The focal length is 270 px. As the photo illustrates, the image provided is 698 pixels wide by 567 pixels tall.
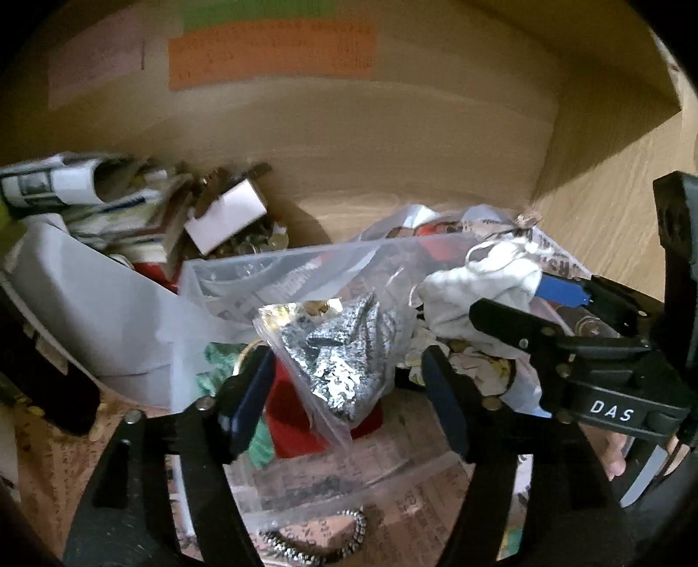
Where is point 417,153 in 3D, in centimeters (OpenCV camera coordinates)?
(8.2, -15.3, 28.7)

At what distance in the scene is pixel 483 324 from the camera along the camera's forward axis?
135mm

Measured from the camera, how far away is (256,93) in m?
0.20

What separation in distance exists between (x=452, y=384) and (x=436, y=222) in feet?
1.03

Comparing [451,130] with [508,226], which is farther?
[508,226]

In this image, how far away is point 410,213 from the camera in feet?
1.11

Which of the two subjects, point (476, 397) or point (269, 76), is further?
point (269, 76)

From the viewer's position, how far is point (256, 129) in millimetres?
225

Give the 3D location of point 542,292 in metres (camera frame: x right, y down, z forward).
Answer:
(0.139, 0.007, 0.157)

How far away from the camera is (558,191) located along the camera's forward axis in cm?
31.2

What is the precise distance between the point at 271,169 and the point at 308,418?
9.46 inches

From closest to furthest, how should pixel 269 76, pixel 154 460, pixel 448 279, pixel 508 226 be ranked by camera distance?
pixel 154 460
pixel 448 279
pixel 269 76
pixel 508 226

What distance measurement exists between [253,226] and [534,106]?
0.41 m

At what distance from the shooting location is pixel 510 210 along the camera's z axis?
1.256ft

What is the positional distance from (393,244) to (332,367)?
114mm

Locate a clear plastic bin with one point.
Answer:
[332, 257]

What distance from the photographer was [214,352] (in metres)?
0.13

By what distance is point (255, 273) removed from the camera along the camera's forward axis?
0.588 feet
